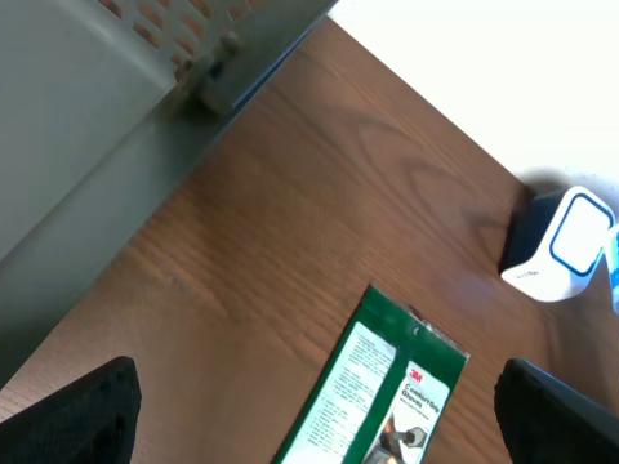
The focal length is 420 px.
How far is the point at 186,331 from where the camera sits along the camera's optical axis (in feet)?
1.167

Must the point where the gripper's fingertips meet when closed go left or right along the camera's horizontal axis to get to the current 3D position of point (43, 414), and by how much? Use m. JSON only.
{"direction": "left", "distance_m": 0.044}

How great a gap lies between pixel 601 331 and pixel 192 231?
56.3cm

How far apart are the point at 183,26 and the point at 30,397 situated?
0.293 metres

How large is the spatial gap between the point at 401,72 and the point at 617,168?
0.279m

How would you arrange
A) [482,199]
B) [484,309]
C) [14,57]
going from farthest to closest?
[482,199], [484,309], [14,57]

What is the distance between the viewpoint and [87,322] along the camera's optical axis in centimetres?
32.8

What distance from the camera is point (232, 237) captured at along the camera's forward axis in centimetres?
38.8

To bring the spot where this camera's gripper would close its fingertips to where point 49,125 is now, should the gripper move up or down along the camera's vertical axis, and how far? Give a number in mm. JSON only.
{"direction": "up", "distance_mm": 120}

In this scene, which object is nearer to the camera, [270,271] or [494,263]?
[270,271]

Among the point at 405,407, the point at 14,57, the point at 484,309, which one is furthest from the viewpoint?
the point at 484,309

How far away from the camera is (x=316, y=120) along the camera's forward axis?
45.1cm

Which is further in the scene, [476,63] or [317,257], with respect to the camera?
[476,63]

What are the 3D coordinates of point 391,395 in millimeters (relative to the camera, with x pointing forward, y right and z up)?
(406, 80, -160)

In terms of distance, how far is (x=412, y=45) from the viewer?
1.554ft

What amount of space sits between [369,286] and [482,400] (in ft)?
0.621

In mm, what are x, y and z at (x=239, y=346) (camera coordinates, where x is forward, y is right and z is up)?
(370, -61, -100)

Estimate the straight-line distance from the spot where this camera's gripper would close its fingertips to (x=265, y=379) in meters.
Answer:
0.298

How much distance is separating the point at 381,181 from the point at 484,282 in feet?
0.586

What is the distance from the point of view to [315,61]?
18.38 inches

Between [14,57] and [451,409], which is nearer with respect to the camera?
[14,57]

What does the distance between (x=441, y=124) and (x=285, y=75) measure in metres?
0.210

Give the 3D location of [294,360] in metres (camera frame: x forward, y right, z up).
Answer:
(0.387, -0.013, -0.118)

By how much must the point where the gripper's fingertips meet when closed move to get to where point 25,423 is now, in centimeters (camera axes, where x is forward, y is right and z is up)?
(-3.1, -4.5, 0.5)

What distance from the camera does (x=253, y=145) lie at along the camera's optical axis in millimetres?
416

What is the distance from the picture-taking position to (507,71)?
1.459 ft

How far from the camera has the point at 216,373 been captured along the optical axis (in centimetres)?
35.8
